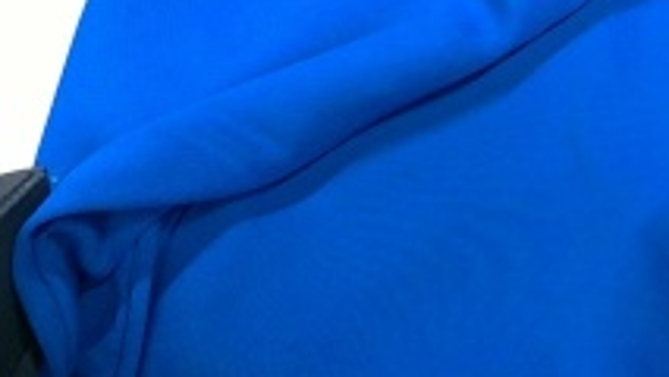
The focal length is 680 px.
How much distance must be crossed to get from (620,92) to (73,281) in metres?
0.080

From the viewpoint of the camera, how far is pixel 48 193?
0.270ft

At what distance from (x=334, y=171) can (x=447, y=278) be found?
0.81 inches

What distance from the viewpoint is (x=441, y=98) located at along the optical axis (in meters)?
0.100

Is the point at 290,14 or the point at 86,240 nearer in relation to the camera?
the point at 86,240

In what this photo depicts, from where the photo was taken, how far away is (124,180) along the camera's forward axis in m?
0.080

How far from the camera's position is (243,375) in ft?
0.272

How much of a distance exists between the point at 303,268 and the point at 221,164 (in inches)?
0.66

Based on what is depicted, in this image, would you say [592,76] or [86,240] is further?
[592,76]

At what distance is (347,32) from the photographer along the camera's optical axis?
0.334 ft

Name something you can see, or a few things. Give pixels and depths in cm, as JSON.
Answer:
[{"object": "cloth", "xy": [472, 177], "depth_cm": 9.4}]

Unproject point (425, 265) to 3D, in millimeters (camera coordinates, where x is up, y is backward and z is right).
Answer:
(-10, -89, 12)

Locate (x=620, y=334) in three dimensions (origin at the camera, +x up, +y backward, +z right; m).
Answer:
(-0.018, -0.086, 0.035)

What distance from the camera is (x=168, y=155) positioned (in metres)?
0.083

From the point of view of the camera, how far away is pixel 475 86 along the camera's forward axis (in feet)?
0.331

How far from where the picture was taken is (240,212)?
0.296 feet
